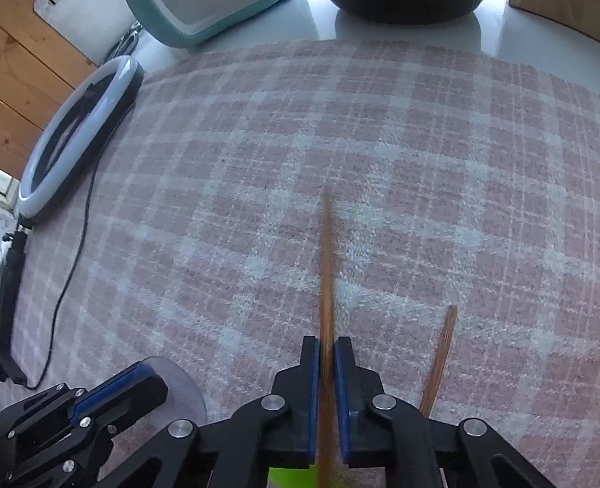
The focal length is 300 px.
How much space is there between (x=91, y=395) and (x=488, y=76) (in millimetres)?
300

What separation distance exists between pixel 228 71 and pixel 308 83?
0.285 feet

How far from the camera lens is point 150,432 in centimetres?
14.0

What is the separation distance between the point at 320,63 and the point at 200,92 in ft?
0.347

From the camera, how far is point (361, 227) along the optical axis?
14.0 cm

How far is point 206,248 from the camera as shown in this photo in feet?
0.540

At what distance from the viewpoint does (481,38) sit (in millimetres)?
160

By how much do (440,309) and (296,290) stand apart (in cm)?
6.7

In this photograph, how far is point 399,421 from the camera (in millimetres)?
65

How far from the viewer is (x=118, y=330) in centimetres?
17.1

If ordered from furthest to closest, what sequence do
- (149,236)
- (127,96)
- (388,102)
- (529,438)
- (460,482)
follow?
(127,96)
(149,236)
(388,102)
(529,438)
(460,482)

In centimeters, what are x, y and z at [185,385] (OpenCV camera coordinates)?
(-6.5, 7.7, 14.2)

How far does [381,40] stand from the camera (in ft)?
0.600

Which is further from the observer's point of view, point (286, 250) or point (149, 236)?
point (149, 236)

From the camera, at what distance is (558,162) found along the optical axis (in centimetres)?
11.5

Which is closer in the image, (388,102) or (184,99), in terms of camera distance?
(388,102)

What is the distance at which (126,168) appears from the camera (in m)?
0.224

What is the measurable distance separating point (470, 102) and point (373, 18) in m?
0.126

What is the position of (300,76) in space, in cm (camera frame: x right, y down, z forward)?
(-0.2, -12.1, 19.0)

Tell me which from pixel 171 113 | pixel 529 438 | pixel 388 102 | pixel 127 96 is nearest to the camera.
pixel 529 438

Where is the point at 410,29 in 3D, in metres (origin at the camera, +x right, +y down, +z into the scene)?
(0.085, -0.177, 0.181)

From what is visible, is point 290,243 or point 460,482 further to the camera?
point 290,243

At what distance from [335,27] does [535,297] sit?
0.816 feet
